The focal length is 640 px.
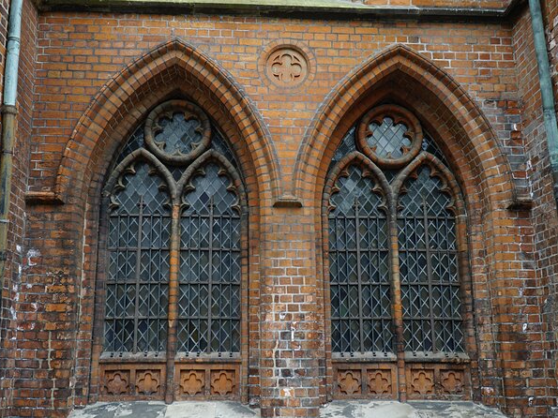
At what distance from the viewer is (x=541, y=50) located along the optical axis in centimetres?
729

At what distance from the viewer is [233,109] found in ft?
25.6

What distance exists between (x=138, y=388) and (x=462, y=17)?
603 cm

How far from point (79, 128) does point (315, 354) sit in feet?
12.4

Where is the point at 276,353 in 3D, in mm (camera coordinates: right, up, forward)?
(-31, -1606, 7149)

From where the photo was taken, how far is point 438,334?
7.89m

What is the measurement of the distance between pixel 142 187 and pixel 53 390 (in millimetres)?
2593

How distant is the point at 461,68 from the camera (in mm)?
8081

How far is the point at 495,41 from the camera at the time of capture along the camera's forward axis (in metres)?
8.18

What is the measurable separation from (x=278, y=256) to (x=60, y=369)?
2.68 m

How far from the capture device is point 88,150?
7605mm

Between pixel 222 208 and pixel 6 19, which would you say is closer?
pixel 6 19

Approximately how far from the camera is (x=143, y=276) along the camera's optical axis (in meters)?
7.76

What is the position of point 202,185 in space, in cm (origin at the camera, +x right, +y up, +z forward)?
(-97, 30, 812)

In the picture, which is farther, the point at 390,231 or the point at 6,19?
the point at 390,231

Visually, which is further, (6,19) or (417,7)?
(417,7)

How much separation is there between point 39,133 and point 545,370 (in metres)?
6.38

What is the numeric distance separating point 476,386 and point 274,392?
247cm

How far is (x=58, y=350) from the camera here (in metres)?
6.99

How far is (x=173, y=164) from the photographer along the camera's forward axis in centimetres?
809

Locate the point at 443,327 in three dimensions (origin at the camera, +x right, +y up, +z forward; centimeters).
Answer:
(200, -145, 791)
